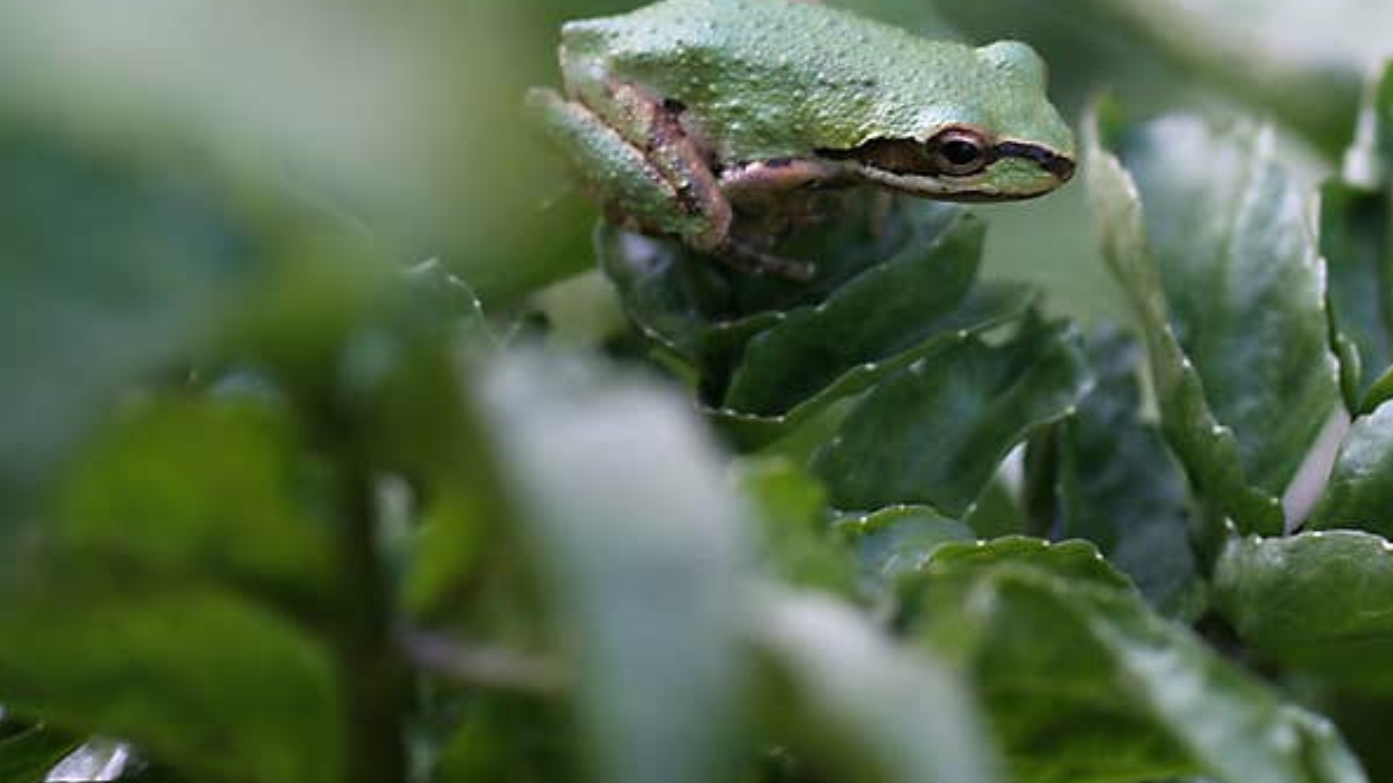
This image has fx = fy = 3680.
Which lies at the greater depth: point 194,252 or the frog at pixel 787,116?
the frog at pixel 787,116
depth from camera for point 95,659
Give it in cm.
roughly 16.9 cm
Of point 205,109 and point 1180,217, which is a longer way from the camera?
point 1180,217
Estimate the real-world distance between the frog at pixel 787,116 and point 1180,217. Give it in cm.
roughly 4.1 cm
